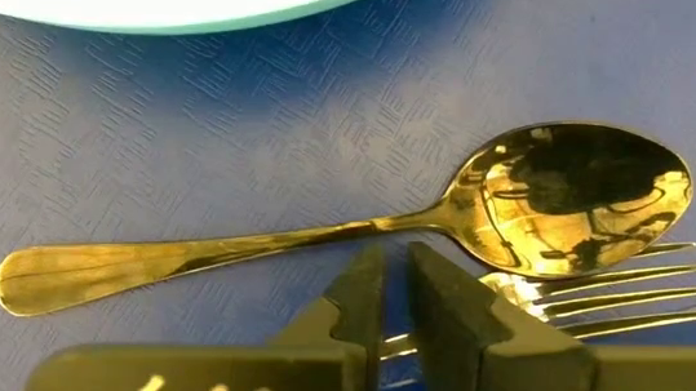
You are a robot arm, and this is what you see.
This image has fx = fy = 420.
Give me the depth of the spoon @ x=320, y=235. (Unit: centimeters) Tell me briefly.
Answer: Its depth is about 10.7 cm.
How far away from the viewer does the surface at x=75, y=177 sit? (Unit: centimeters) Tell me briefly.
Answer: 11.2 cm.
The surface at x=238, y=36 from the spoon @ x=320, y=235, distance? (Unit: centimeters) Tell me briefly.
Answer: The distance is about 5.8 cm.
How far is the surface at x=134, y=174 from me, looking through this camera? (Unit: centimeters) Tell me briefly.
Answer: 11.2 cm, roughly.
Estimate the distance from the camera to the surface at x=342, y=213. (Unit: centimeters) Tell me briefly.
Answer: Roughly 11.0 cm.
